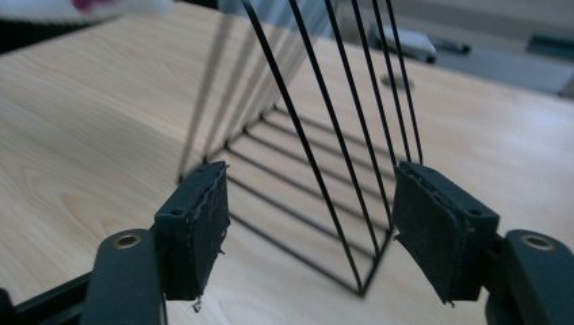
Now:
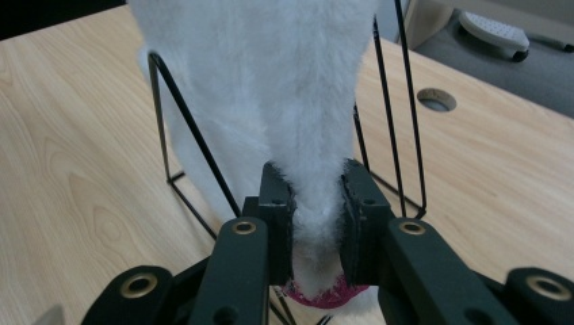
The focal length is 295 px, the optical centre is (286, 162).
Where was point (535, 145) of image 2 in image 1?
[483, 105]
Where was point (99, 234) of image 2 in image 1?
hidden
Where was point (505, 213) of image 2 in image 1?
[481, 156]
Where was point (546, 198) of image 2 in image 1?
[505, 140]
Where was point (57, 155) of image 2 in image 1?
[41, 180]
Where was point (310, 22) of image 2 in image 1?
out of view
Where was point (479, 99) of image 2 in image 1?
[430, 78]
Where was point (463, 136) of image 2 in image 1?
[428, 106]
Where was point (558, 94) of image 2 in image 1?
hidden
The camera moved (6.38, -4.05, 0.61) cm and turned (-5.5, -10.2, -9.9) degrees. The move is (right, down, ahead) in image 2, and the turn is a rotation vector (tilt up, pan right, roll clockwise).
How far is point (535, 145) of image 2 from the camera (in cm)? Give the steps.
Match in image 1: (483, 105)
Lens distortion: small
Without the rotation = (483, 105) rotated by (5.5, 10.2, 9.9) degrees = (587, 110)
Disparity in x = 587 − 535 = 52 px
Pixels from centre = 587 − 286 = 301 px
Depth = (focal length × move right − pixels from centre × move ahead) ÷ disparity = (295 × 6.38 − 301 × 0.61) ÷ 52 = (1882.1 − 183.61) ÷ 52 = 1698.49 ÷ 52 = 32.7 cm
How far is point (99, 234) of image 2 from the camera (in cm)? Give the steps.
Match in image 1: hidden, so can't triangulate
Depth by eye ≈ 25.3 cm
